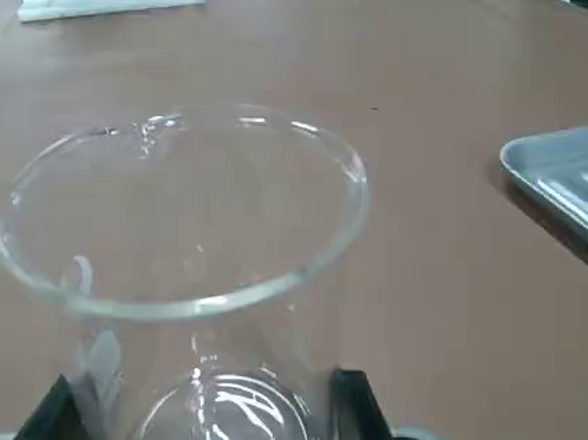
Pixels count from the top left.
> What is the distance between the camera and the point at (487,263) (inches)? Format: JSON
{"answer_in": 9.5}
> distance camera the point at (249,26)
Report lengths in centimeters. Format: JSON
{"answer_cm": 54.6}
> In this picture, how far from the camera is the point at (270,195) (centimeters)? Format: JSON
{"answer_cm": 19.4}
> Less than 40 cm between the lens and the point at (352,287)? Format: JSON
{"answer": true}
